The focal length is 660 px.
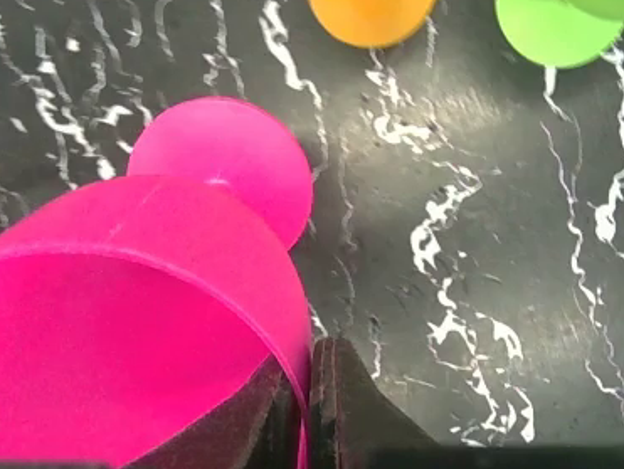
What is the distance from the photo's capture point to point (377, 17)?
15.21 inches

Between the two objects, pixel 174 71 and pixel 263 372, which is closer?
pixel 263 372

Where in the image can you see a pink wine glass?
[95, 330]

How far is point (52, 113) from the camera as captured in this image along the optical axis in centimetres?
41.6

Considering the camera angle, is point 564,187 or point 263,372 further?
point 564,187

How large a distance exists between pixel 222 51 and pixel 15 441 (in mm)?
299

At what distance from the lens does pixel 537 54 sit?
37.7cm

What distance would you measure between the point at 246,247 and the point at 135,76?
12.00 inches

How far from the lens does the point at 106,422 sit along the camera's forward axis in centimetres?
16.2

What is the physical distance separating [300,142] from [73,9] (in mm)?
157

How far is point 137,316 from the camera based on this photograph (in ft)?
0.586

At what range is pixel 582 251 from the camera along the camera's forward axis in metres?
0.384

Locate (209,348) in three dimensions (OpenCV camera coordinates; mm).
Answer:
(-28, 32, 183)

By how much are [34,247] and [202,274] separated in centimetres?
2.7

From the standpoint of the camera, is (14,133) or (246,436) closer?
(246,436)

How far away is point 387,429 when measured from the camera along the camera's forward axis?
0.293 ft

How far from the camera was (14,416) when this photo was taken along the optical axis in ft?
0.479

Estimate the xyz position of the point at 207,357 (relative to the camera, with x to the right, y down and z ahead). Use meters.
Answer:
(-0.029, 0.034, 0.182)
